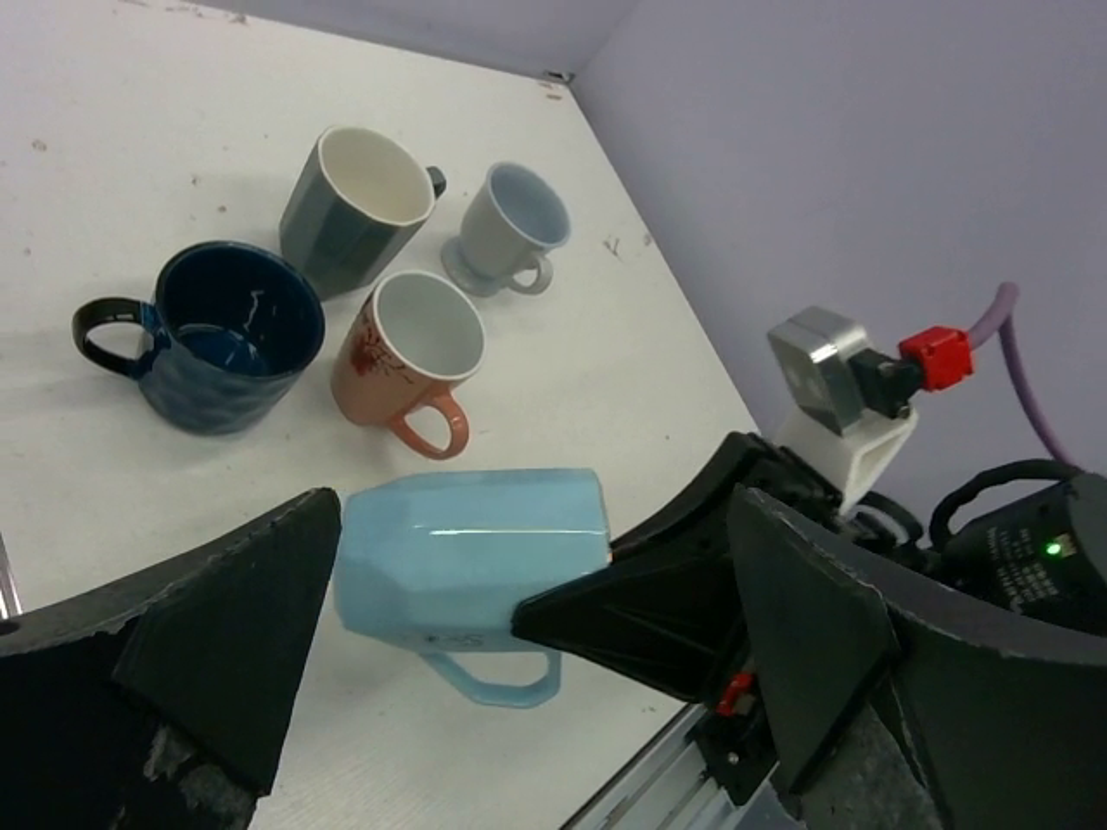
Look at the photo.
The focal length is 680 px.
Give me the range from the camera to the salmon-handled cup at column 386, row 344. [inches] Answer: 16 inches
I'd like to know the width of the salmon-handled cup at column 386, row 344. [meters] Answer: 0.08 meters
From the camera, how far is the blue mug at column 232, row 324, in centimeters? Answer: 43 centimeters
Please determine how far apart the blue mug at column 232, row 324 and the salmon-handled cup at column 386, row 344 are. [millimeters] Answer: 116 millimeters
